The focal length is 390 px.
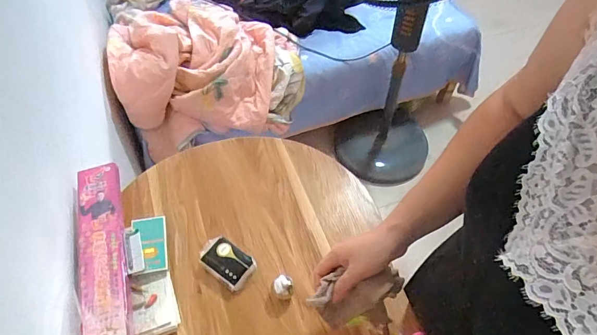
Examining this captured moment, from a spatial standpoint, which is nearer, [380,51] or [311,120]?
[380,51]

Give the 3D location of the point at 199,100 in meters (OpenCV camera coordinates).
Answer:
(-0.283, -0.192, 1.116)

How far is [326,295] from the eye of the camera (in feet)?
1.616

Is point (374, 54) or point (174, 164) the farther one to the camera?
point (374, 54)

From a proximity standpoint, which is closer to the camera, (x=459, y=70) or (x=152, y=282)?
(x=152, y=282)

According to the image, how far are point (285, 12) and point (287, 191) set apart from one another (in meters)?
0.949

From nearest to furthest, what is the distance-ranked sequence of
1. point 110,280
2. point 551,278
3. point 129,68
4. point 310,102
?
point 551,278 < point 110,280 < point 129,68 < point 310,102

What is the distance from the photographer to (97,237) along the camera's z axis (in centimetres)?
60.1

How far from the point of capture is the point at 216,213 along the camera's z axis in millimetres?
699

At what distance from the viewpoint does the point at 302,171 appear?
732 millimetres

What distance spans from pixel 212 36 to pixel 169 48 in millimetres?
132

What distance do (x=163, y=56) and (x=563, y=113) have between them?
1049 millimetres

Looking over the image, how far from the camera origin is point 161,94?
109.8cm

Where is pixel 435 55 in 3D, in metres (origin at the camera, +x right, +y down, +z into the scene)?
(0.526, -0.432, 1.495)

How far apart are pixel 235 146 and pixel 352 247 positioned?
0.364 m

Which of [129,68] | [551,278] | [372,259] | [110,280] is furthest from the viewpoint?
[129,68]

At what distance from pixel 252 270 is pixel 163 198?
0.221 metres

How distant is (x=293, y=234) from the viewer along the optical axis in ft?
2.207

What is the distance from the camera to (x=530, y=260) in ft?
0.780

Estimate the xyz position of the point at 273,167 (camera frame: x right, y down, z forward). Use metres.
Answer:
(-0.047, 0.000, 0.745)

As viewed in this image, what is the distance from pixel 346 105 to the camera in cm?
151.2

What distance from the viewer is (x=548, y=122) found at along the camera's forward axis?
0.827ft

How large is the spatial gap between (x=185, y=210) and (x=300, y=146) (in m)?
0.245
